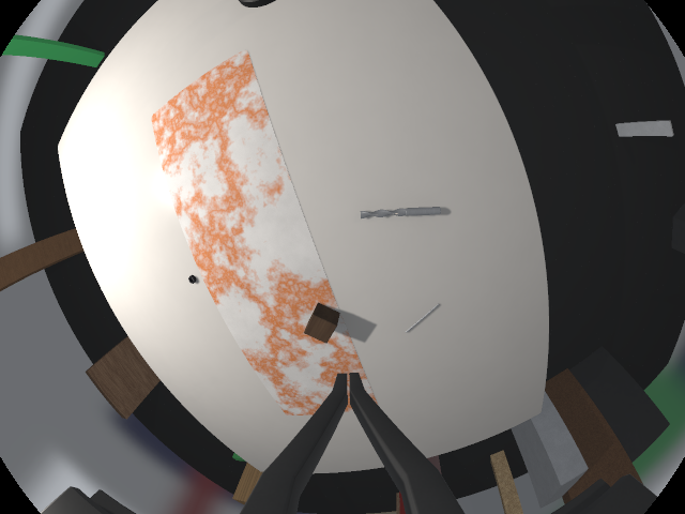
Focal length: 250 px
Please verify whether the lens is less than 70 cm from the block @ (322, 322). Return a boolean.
true
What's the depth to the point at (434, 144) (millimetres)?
The camera is 277 mm from the point at (434, 144).
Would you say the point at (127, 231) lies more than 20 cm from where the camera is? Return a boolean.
true
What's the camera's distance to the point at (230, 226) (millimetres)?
It's roughly 340 mm from the lens.
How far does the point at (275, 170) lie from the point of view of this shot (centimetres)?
30.8 cm.
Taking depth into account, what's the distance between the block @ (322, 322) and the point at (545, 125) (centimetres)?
They're about 143.2 cm apart.
